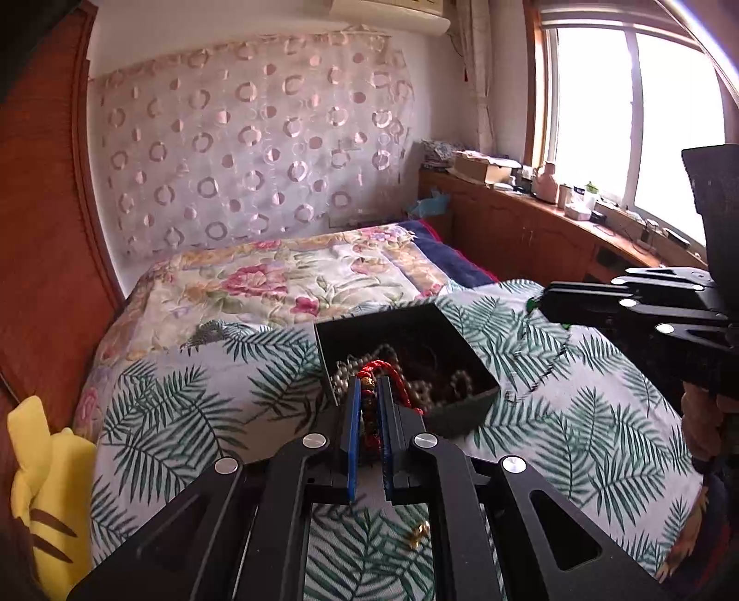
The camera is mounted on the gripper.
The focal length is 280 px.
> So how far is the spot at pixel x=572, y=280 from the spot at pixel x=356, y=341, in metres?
1.292 m
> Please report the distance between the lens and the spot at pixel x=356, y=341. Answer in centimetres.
28.5 cm
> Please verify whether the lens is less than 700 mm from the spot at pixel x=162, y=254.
No
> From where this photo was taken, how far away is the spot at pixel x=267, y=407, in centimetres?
25.0 cm
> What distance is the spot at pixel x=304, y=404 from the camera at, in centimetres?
25.6 cm
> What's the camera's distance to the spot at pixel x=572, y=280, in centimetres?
109.6 cm
